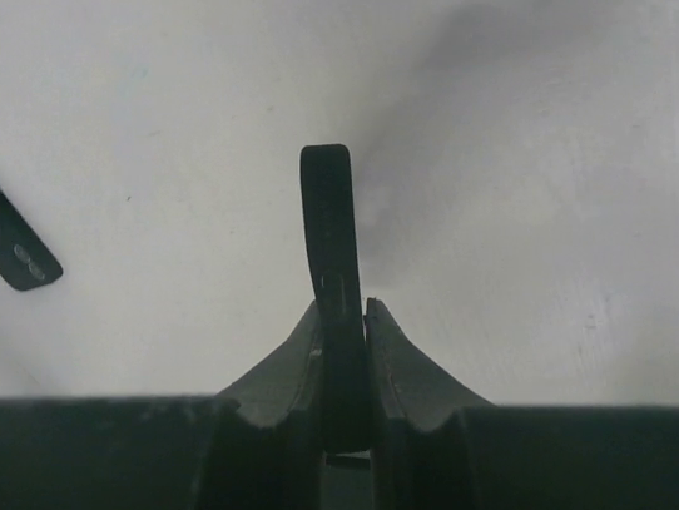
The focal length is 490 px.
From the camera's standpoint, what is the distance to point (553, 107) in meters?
0.197

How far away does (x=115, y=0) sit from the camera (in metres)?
0.250

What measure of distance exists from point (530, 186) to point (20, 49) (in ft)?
0.990

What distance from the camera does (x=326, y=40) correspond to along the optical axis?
219 mm

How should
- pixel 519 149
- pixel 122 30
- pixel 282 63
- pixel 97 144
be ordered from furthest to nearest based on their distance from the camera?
pixel 97 144 → pixel 122 30 → pixel 282 63 → pixel 519 149

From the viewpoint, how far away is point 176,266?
1.153ft

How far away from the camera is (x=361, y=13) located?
20.7cm

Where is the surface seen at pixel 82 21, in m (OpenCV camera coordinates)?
(-0.140, -0.126, 0.266)

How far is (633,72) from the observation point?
0.588ft

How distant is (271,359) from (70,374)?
51.2 cm

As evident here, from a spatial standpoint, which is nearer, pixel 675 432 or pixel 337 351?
pixel 675 432

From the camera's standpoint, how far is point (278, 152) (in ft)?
0.865

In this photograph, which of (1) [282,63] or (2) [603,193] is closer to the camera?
(2) [603,193]

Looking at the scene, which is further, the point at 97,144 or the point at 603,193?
the point at 97,144

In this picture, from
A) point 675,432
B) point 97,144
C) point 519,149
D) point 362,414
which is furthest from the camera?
point 97,144

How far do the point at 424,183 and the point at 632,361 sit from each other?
0.472 ft

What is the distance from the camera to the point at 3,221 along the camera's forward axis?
390 millimetres

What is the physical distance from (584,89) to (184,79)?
195mm

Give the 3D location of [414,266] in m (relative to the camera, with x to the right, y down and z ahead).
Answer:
(0.041, 0.006, 0.270)

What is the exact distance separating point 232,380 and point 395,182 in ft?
0.801

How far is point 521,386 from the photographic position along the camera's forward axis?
0.289 meters

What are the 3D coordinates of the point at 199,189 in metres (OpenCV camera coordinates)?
(-0.085, -0.040, 0.301)

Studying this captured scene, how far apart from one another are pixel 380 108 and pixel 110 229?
23.1 cm
